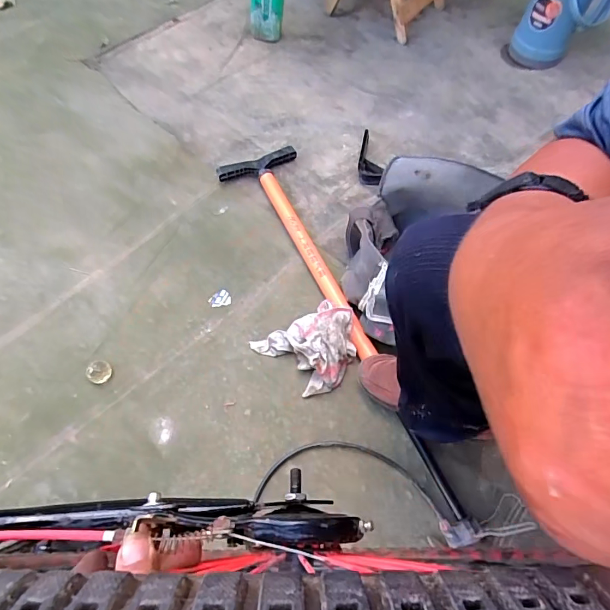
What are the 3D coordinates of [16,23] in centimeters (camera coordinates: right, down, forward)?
(-94.0, -91.7, 134.4)

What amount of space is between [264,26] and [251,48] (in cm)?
7.5

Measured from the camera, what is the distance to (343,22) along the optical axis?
4.482 ft

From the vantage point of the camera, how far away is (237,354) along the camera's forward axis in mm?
798

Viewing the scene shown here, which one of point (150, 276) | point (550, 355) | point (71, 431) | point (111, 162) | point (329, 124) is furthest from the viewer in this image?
point (329, 124)

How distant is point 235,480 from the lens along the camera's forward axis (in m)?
0.69

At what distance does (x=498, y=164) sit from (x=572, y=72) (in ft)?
1.76

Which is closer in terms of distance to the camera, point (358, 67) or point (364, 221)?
point (364, 221)

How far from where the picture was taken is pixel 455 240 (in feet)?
1.19

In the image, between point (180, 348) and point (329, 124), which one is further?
point (329, 124)

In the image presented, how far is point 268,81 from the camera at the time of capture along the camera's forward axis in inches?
48.71

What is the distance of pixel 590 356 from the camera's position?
75 millimetres

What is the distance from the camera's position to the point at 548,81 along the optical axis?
1.23 m

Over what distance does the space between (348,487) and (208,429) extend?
260 mm

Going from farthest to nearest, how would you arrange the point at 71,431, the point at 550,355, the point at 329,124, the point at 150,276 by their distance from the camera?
the point at 329,124 → the point at 150,276 → the point at 71,431 → the point at 550,355

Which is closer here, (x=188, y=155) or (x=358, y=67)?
(x=188, y=155)

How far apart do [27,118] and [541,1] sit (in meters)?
1.36

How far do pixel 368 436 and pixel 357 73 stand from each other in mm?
1048

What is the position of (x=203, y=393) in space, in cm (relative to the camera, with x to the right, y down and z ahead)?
(-18.7, 16.3, 76.3)

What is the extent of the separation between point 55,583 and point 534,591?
11.7 cm

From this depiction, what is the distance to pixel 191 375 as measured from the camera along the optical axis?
778mm

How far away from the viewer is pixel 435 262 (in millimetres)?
366

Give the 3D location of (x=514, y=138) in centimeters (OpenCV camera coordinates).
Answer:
(58.0, -46.1, 114.3)
